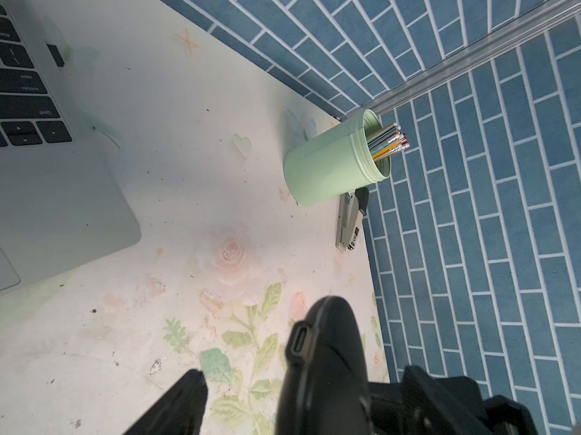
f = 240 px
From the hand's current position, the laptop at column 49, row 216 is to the left.
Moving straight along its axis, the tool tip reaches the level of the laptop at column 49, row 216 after 0.113 m.
